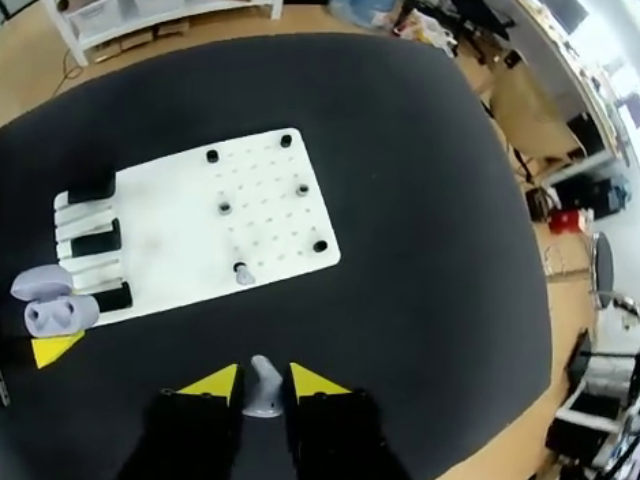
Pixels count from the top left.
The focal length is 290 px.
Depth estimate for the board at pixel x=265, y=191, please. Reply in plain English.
Roughly 28.5 centimetres from the viewpoint.
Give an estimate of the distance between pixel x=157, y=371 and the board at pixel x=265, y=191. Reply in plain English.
Close to 21.2 centimetres.
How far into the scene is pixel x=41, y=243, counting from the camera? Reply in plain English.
The depth is 21.6 centimetres.
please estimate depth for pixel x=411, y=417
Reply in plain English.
Around 28.0 centimetres.
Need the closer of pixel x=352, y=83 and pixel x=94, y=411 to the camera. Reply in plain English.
That's pixel x=94, y=411.
